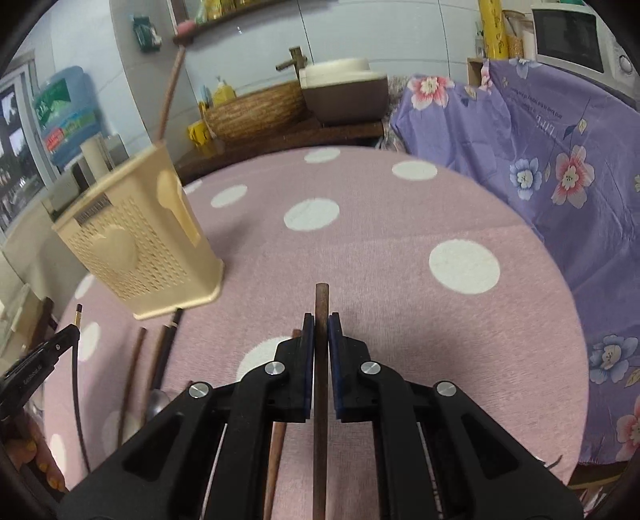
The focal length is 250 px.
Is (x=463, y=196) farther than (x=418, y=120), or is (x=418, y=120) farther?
(x=418, y=120)

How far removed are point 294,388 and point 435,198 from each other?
0.289m

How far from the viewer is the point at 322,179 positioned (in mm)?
379

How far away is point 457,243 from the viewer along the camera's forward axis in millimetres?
224

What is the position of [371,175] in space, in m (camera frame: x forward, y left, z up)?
(0.357, -0.078, 0.127)

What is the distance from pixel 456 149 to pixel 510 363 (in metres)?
0.577

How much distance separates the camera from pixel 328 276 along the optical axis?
0.230 metres

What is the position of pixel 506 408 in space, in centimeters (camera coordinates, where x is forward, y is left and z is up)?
(10.7, -12.6, -10.2)

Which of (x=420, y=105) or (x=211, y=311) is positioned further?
(x=420, y=105)

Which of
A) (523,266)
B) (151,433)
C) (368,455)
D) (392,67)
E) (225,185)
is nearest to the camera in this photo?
(151,433)

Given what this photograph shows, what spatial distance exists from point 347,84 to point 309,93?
0.107m

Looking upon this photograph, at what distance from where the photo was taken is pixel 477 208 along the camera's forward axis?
255 millimetres

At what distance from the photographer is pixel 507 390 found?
0.116 m

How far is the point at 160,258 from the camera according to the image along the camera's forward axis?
7.46 inches

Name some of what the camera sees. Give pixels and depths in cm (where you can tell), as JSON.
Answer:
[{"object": "purple flowered cloth", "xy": [560, 159]}, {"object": "brown wooden chopstick", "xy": [321, 303], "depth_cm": 12.8}, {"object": "basket", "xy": [135, 256], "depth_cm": 17.9}, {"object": "microwave", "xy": [576, 36]}]

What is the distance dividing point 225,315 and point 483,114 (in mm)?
760

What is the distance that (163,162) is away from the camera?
170mm

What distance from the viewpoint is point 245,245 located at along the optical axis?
0.963ft
